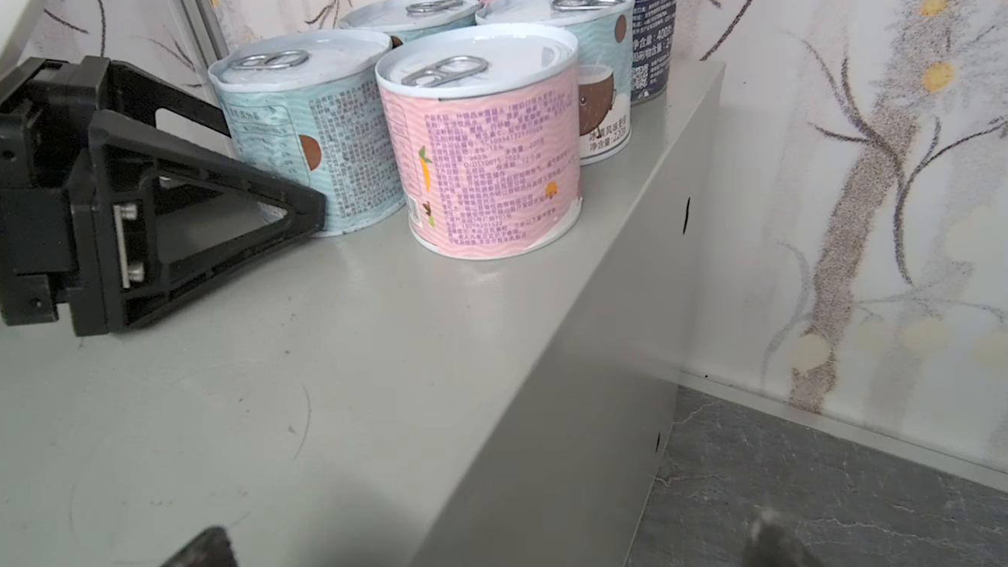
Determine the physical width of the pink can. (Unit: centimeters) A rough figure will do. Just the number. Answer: 7
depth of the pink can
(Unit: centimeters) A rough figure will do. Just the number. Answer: 17
